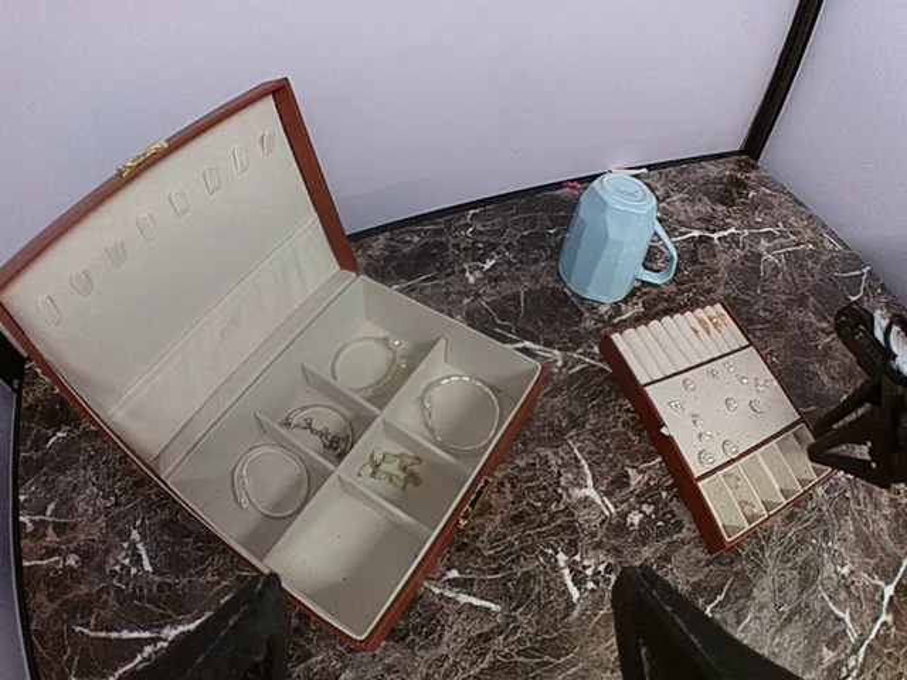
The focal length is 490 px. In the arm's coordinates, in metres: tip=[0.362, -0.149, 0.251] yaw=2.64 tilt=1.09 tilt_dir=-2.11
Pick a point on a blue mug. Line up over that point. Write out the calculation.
Blue mug: at (615, 225)
Going straight down, the gripper lands at: (432, 648)
Error right in the picture ≈ 0.158 m
Error up in the picture ≈ 0.313 m
Picture right, in the arm's axes = (cos(yaw), sin(yaw)) = (cos(2.64), sin(2.64)) = (-0.877, 0.481)
Picture up, in the arm's axes = (-sin(yaw), cos(yaw)) = (-0.481, -0.877)
Move = error right · picture right + error up · picture up = 0.158 · (-0.877, 0.481) + 0.313 · (-0.481, -0.877) = (-0.289, -0.199) m
New position = tip + move = (0.362, -0.149) + (-0.289, -0.199) = (0.073, -0.348) m
Length of the move = √((-0.289)² + (-0.199)²) = 0.351 m
Lined up before the move (within 0.02 m)? 0.351 ≥ 0.02, so no
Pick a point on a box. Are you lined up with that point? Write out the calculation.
Box: at (729, 432)
Going straight down, the gripper lands at: (432, 648)
Error right in the picture ≈ 0.248 m
Error up in the picture ≈ 0.144 m
Picture right, in the arm's axes = (cos(yaw), sin(yaw)) = (cos(2.64), sin(2.64)) = (-0.877, 0.481)
Picture up, in the arm's axes = (-sin(yaw), cos(yaw)) = (-0.481, -0.877)
Move = error right · picture right + error up · picture up = 0.248 · (-0.877, 0.481) + 0.144 · (-0.481, -0.877) = (-0.287, -0.007) m
New position = tip + move = (0.362, -0.149) + (-0.287, -0.007) = (0.075, -0.156) m
Length of the move = √((-0.287)² + (-0.007)²) = 0.287 m
Lined up (within 0.02 m)? 0.287 ≥ 0.02, so no
